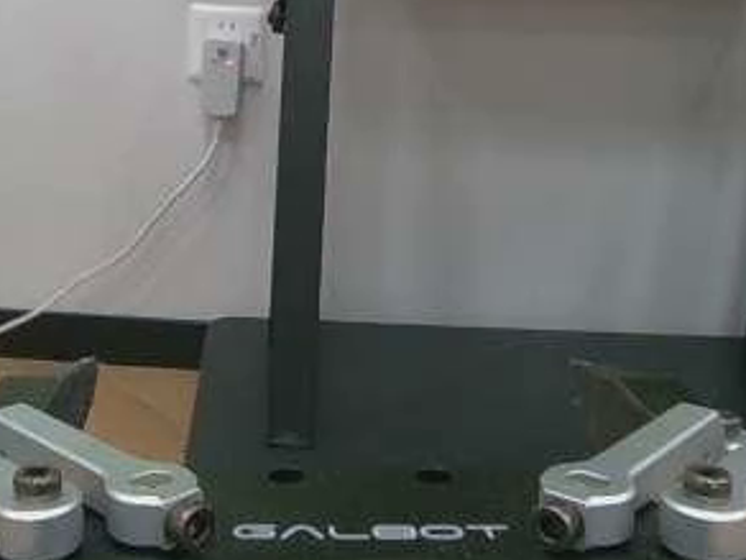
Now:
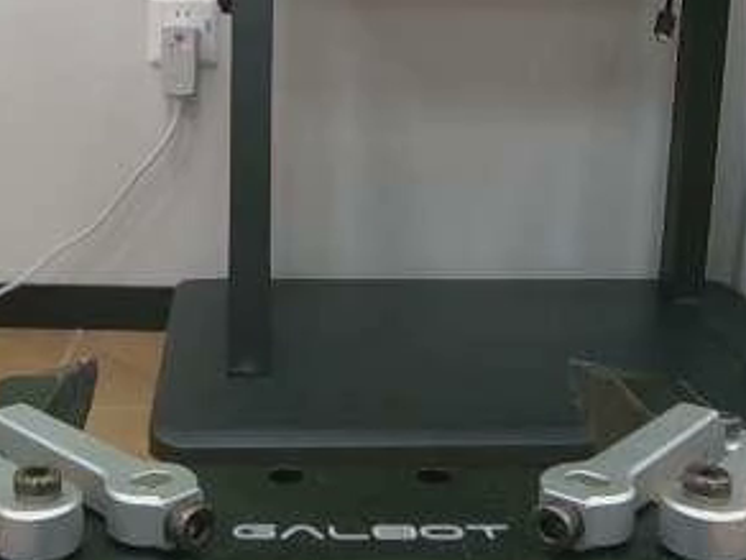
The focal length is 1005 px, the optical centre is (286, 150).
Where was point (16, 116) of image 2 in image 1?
[41, 131]
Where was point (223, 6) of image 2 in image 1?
[275, 22]
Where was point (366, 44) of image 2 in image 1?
[428, 67]
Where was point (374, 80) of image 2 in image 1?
[435, 106]
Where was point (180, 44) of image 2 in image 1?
[222, 60]
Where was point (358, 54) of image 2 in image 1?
[419, 77]
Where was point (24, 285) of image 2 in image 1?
[44, 313]
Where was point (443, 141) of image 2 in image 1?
[508, 176]
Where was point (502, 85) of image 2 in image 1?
[577, 117]
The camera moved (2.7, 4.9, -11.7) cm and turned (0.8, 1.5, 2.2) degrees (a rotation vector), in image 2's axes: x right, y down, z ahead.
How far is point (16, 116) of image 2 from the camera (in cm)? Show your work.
Match in image 1: (41, 131)
Lens distortion: small
With the camera's turn undone = (41, 131) rotated by (-0.8, -1.5, -2.2) degrees = (13, 155)
Parallax in y = 155 - 116 = 39 px
Pixels from centre = 155 - 150 = 5 px
Depth = (focal length * move down - pixels from centre * move ahead) / parallax = (1005 * 4.9 - 5 * (-11.7)) / 39 = (4924.5 - (-58.5)) / 39 = 4983 / 39 = 127.8 cm
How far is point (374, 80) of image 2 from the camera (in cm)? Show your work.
Match in image 1: (435, 106)
Lens distortion: small
With the camera's turn undone = (435, 106) rotated by (-0.8, -1.5, -2.2) degrees = (407, 115)
Parallax in y = 115 - 80 = 35 px
Pixels from centre = 115 - 150 = -35 px
Depth = (focal length * move down - pixels from centre * move ahead) / parallax = (1005 * 4.9 - (-35) * (-11.7)) / 35 = (4924.5 - 409.5) / 35 = 4515 / 35 = 129.0 cm
